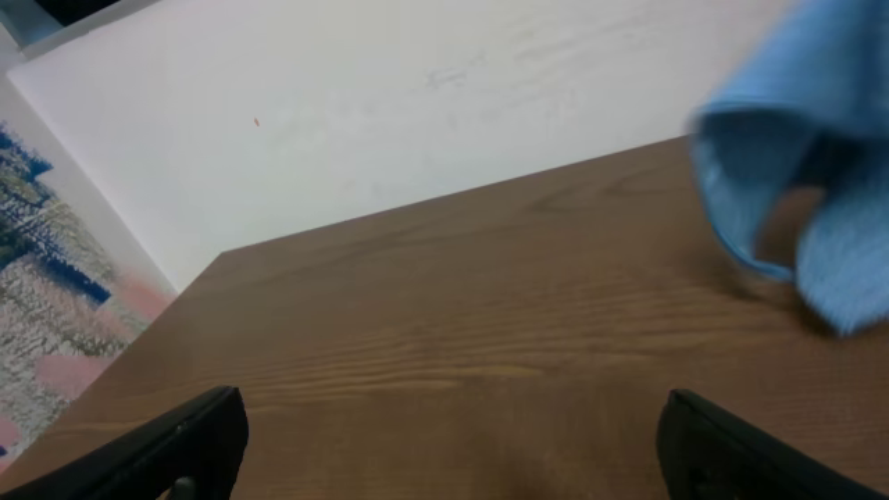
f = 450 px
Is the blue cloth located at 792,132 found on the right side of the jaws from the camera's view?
yes
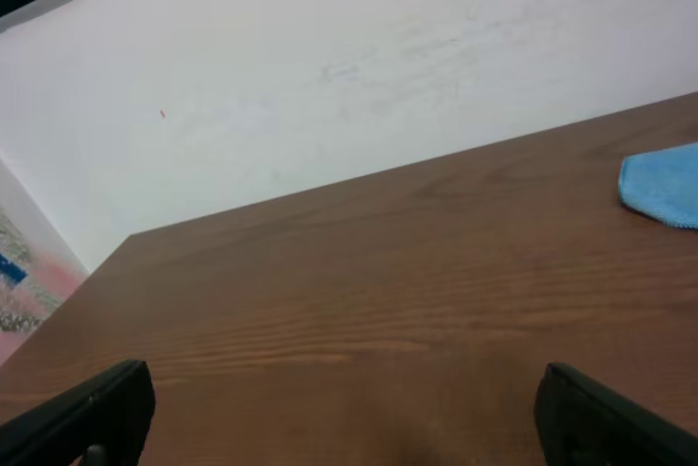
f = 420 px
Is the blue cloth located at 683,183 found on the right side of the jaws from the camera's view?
yes
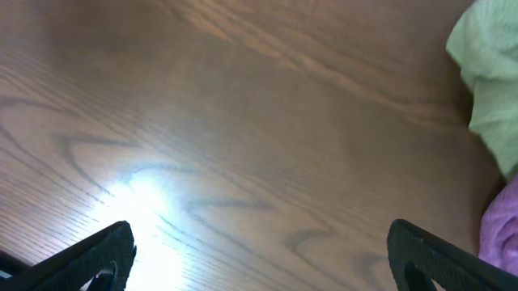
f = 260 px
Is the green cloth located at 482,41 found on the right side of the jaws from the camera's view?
yes
